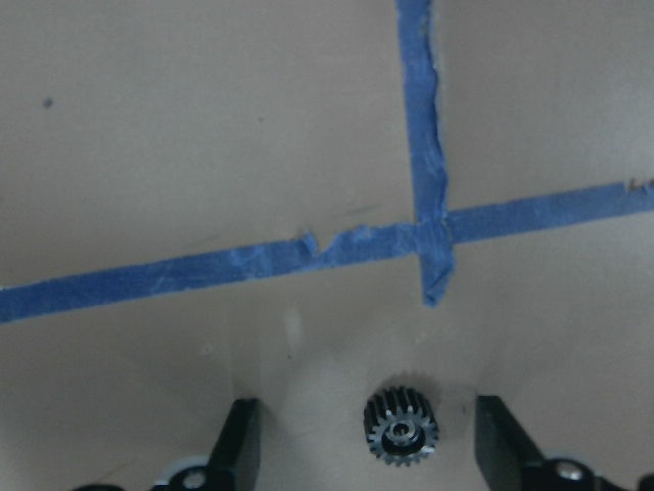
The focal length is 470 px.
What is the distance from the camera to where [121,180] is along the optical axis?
12.4 centimetres

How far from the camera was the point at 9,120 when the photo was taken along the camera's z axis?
118 mm

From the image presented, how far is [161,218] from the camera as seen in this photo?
0.419ft

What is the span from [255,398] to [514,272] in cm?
8.7

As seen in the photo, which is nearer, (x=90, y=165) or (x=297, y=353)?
(x=90, y=165)

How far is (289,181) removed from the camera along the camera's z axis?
127 millimetres

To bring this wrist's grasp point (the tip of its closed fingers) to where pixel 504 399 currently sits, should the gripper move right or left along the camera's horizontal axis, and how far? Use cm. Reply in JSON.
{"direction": "right", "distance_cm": 4.4}

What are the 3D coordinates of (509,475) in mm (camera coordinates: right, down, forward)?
(45, 59, 120)

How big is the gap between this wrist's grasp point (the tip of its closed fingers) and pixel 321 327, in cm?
4.2

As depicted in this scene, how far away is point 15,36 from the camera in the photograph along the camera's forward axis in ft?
0.368

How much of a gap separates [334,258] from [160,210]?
4.9 centimetres

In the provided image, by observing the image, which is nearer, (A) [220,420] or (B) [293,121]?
(B) [293,121]

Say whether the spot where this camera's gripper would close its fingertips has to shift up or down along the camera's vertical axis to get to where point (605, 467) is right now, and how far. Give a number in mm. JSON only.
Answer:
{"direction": "down", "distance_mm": 20}

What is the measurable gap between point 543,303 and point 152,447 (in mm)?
130

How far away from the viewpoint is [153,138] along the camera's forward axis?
0.121 meters

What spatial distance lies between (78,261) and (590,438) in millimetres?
172

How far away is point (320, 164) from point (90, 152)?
0.059m

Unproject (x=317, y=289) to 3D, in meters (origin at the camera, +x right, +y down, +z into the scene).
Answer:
(-0.004, 0.013, 0.137)

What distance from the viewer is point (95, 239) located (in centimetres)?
12.8

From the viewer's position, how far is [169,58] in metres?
0.116

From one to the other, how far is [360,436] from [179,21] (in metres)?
0.131

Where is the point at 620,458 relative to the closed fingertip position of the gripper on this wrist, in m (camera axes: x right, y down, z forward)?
(0.089, 0.016, 0.004)

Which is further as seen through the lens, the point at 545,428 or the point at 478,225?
the point at 545,428

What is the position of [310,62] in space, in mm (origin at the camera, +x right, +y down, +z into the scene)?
(-5, -45, 118)

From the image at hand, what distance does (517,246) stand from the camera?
0.450 feet
